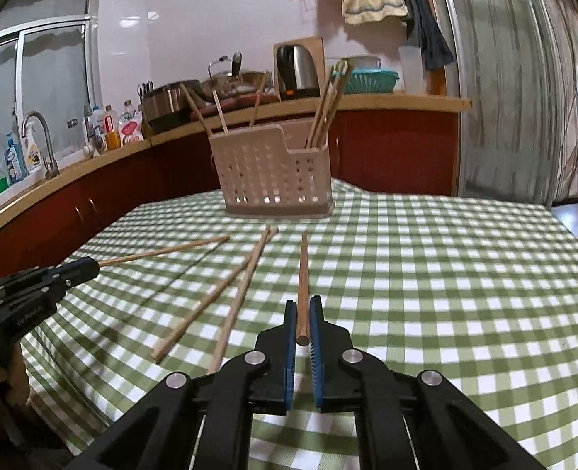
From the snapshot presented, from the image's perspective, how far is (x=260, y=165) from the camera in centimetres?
36.9

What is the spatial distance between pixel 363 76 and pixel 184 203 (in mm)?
744

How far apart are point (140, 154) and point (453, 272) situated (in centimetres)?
108.1

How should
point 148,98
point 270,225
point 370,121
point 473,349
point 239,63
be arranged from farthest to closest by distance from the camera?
1. point 148,98
2. point 239,63
3. point 370,121
4. point 270,225
5. point 473,349

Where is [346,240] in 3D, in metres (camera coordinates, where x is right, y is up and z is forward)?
(0.073, -0.007, 0.316)

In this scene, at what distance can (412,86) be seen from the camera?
2.501 ft

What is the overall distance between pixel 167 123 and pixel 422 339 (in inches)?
46.83

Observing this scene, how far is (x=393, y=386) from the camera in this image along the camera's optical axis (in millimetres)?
61

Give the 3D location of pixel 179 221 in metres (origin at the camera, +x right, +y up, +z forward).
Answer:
(-0.218, 0.028, 0.474)

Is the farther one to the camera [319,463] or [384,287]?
[384,287]

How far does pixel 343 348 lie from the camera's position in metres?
0.086

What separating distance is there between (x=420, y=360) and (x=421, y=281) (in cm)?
9.5

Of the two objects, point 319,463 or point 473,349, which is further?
point 473,349

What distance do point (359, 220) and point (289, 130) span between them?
7.06 inches

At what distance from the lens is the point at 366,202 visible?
16.19 inches

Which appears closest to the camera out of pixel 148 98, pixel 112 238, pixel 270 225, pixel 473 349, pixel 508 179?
pixel 473 349

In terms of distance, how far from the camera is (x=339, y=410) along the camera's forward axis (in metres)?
0.063

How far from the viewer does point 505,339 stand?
0.138 meters

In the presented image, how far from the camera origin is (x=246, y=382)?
0.067 meters

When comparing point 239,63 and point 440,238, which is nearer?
point 440,238

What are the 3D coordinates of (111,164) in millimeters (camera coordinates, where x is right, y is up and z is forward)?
(-662, 267, 751)

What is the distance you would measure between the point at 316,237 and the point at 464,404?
0.292m

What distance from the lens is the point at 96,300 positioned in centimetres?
27.2
